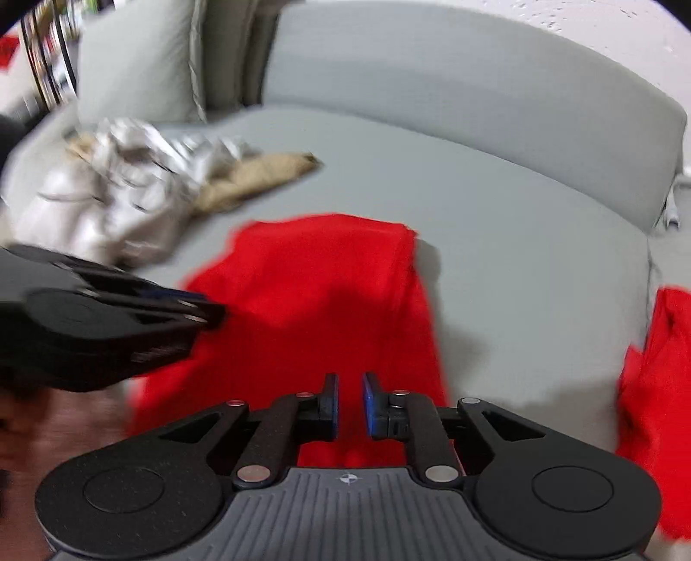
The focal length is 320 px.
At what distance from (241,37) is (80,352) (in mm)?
794

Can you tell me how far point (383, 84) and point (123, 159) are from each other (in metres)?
0.465

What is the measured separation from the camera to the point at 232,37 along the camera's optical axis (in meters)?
0.515

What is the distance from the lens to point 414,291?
0.792 feet

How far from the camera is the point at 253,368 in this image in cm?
19.1

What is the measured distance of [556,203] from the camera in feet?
1.220

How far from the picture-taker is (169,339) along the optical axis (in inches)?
4.80

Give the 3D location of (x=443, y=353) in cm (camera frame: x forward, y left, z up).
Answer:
(23.5, -7.0, -4.0)

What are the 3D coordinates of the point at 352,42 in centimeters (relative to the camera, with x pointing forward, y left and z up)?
(48.4, -0.3, 51.4)

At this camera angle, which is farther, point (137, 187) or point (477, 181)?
point (477, 181)

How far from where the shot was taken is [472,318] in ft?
0.837

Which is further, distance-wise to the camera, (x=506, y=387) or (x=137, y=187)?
(x=137, y=187)

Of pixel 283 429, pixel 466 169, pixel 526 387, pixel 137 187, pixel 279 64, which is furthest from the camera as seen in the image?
pixel 279 64

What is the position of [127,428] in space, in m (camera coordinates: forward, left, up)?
(0.163, 0.149, -0.085)

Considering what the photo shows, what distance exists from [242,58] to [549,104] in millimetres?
666

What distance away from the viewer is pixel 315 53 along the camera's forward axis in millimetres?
531

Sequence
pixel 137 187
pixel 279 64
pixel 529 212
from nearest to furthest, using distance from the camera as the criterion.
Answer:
1. pixel 137 187
2. pixel 529 212
3. pixel 279 64

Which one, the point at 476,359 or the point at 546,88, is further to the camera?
the point at 546,88

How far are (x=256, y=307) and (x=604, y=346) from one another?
31.4 cm

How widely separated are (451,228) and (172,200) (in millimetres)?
305

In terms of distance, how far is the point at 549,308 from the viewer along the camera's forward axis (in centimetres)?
26.2

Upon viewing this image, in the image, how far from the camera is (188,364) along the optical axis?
0.629ft

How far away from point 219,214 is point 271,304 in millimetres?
183
